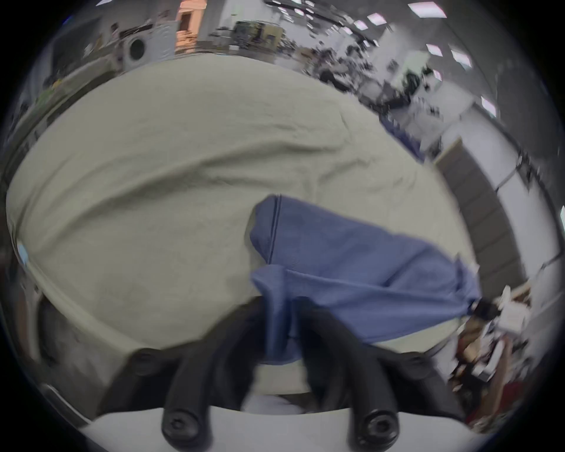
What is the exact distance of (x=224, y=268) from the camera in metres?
0.116

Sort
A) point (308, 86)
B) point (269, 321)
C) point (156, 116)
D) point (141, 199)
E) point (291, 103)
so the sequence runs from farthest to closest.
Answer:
point (308, 86)
point (291, 103)
point (156, 116)
point (141, 199)
point (269, 321)

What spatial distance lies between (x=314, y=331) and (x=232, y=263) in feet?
0.249

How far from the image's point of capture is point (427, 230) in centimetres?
28.5

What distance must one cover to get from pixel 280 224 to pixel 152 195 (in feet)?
0.387

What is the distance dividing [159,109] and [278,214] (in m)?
0.260

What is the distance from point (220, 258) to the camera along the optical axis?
0.388 ft

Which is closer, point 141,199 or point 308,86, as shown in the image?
point 141,199

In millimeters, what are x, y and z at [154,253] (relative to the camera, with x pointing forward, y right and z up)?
(100, -95, -20)

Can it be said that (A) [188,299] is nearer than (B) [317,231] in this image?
Yes

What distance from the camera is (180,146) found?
0.150 meters

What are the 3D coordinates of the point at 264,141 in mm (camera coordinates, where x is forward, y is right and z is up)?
(195, -24, 108)

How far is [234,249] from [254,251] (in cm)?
1.6

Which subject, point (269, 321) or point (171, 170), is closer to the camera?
point (269, 321)

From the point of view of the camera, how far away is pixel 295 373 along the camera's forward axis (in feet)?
0.326

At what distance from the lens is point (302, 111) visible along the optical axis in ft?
0.994

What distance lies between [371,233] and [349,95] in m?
3.557

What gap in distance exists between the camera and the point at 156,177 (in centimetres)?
12.2

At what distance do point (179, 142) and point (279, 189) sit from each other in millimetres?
130

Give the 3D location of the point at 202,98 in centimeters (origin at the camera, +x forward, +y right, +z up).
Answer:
(21.7, -14.3, 22.8)

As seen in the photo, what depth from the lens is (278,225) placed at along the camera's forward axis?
0.480ft

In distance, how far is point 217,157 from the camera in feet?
0.516

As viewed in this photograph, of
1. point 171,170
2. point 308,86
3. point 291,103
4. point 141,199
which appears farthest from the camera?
point 308,86
